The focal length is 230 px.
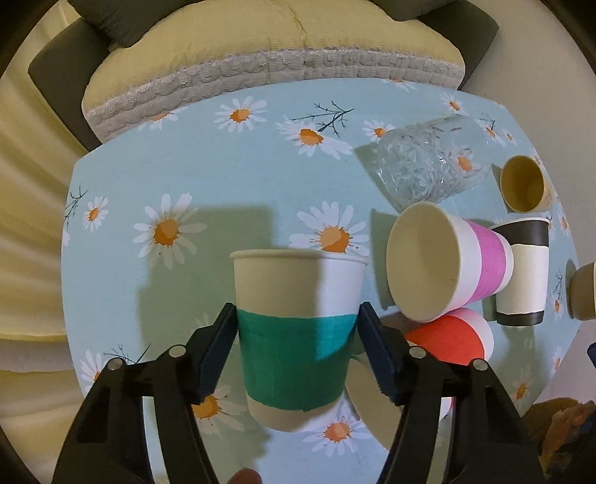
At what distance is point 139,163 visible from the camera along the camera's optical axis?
0.176 meters

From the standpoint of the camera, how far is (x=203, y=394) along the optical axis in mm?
63

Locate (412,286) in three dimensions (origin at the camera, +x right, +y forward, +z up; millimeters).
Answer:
(71, 132, -24)

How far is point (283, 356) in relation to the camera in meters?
0.090

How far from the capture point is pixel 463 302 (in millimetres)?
107

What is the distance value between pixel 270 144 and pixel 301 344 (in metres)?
0.166

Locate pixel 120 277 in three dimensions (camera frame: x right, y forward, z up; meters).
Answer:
(-0.150, 0.149, -0.023)

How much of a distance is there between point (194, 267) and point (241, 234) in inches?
1.71

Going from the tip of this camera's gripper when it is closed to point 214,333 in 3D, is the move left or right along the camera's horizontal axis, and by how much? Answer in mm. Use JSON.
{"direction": "left", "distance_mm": 35}

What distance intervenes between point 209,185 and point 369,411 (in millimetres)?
201

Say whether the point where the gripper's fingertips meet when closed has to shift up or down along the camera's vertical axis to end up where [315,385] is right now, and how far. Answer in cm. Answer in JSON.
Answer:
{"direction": "down", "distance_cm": 2.7}

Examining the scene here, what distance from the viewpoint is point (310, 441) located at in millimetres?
127

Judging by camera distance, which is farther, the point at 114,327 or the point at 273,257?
the point at 114,327

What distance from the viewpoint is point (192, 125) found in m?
0.190

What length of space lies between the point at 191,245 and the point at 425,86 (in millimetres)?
366

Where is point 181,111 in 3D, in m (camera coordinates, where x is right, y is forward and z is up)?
(-0.129, 0.195, 0.152)

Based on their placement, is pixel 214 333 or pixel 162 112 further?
pixel 162 112

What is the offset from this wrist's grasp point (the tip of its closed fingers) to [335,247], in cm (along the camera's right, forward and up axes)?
(2.7, 3.7, 3.6)

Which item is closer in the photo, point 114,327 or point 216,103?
point 114,327

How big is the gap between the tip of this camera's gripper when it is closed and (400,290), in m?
0.071

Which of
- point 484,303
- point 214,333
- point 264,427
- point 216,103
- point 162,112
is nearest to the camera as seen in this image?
point 214,333

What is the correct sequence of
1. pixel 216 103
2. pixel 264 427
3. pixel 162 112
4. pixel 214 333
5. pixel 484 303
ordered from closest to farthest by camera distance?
pixel 214 333, pixel 264 427, pixel 484 303, pixel 216 103, pixel 162 112

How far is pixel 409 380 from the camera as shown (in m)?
0.064

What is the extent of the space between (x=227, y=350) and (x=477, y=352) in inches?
5.53

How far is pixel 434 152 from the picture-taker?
126mm

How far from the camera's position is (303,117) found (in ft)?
0.651

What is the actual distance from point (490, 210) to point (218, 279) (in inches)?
11.05
